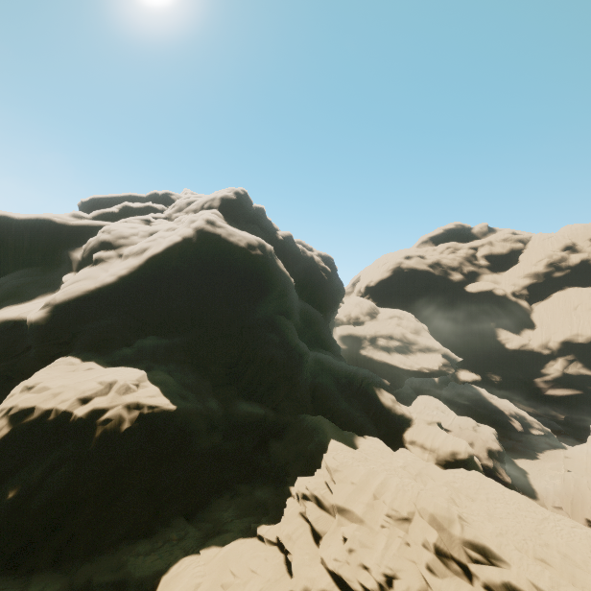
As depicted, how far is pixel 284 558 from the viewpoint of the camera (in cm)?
1335

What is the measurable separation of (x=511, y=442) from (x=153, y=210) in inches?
3097

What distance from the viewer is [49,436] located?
1476cm

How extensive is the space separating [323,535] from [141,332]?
67.2ft

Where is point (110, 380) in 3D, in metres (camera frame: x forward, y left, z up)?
(17.35, 10.51, -4.82)

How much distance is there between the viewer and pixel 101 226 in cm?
3708

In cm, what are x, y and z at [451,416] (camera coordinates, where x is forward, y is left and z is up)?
(5451, -2739, -2132)

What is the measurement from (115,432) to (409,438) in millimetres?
29986

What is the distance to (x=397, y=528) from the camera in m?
13.3

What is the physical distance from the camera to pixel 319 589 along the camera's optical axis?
11.2 metres

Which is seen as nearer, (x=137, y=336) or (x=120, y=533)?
(x=120, y=533)

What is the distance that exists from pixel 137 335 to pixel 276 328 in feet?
44.2

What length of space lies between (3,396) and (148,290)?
12.1m

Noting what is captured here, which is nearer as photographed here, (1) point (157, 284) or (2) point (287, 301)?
(1) point (157, 284)

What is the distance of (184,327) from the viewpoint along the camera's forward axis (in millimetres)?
28342

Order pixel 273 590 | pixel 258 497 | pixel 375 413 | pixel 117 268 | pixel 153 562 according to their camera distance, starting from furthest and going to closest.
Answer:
pixel 375 413, pixel 117 268, pixel 258 497, pixel 153 562, pixel 273 590

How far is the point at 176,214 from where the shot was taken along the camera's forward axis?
4249cm

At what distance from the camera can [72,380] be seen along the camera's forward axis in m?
17.5

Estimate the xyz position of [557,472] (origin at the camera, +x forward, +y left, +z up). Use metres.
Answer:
(50.34, -42.36, -28.57)

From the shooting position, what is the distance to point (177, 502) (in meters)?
17.2

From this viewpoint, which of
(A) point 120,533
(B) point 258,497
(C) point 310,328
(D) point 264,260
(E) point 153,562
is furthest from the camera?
(C) point 310,328

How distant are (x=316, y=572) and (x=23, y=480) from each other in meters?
13.0

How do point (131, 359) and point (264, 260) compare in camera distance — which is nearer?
point (131, 359)
